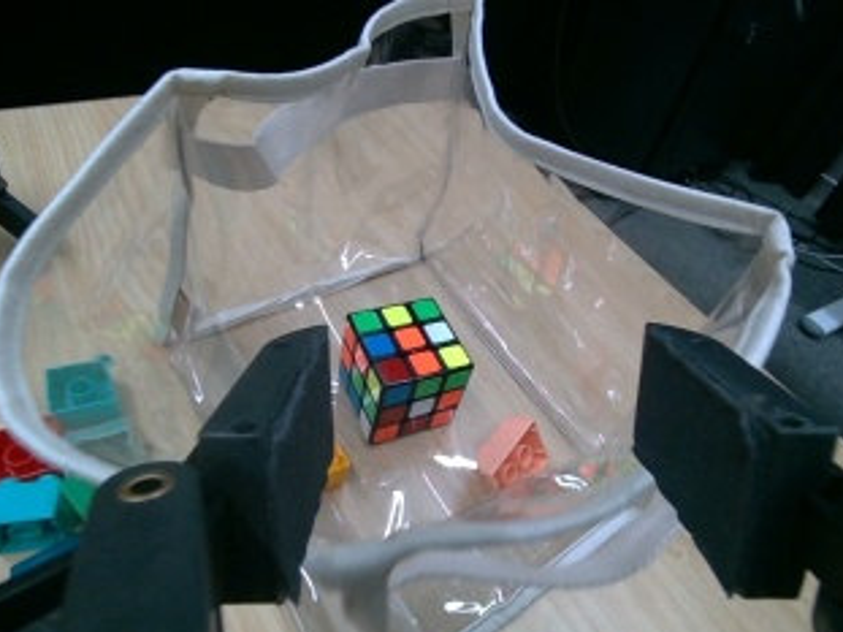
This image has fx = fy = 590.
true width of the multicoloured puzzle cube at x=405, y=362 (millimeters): 75
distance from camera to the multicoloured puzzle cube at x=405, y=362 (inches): 12.5
